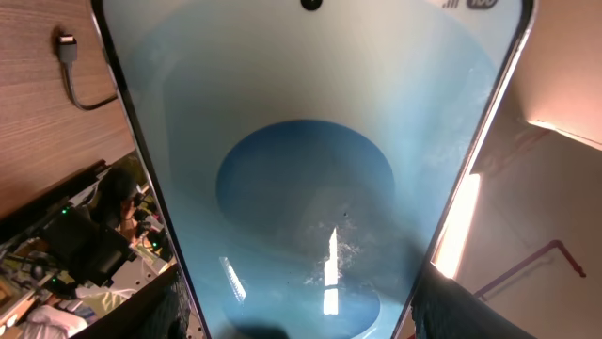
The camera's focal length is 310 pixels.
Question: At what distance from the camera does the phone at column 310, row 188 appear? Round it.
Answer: 8 centimetres

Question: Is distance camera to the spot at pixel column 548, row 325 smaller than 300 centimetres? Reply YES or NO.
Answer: YES

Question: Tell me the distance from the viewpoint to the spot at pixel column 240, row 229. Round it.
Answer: 8 centimetres

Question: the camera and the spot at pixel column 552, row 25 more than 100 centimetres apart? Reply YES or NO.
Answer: NO

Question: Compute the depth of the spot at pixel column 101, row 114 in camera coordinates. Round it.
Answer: 40 centimetres

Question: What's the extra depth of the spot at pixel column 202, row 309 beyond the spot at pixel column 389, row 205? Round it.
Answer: 2 centimetres

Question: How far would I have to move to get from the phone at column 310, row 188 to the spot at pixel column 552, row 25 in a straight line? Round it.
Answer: 64 centimetres

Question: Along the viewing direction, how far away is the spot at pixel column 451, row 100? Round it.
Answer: 6 centimetres

